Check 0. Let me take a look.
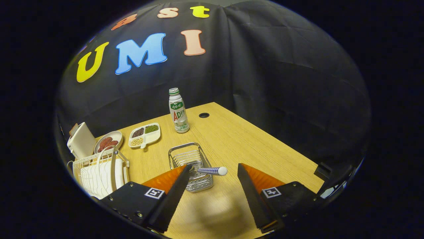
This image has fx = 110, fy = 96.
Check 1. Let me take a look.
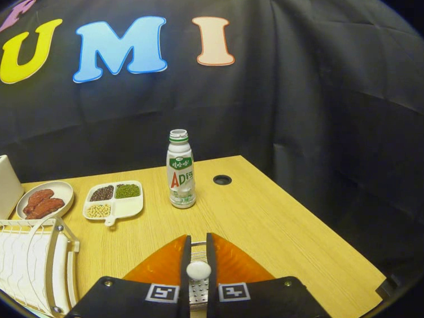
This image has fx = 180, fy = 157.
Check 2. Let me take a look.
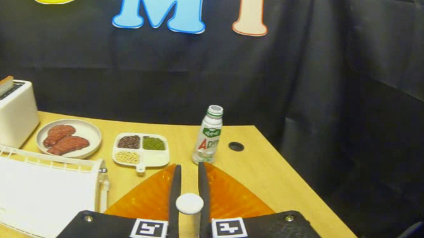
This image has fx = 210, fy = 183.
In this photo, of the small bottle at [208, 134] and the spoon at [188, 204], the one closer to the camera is the spoon.
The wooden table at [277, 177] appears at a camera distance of 52.6 cm.
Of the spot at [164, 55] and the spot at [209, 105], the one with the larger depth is the spot at [209, 105].
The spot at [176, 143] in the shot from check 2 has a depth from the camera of 62.6 cm.
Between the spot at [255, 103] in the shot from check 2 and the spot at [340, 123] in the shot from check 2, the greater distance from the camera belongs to the spot at [255, 103] in the shot from check 2.
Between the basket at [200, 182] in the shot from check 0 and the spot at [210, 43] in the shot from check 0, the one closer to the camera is the basket at [200, 182] in the shot from check 0.
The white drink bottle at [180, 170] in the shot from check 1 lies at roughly 34.6 cm from the camera.
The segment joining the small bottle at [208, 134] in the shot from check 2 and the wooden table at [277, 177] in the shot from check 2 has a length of 24.1 cm.
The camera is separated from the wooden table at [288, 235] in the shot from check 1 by 29.8 cm.
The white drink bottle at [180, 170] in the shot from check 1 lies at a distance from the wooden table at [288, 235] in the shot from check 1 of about 25.0 cm.
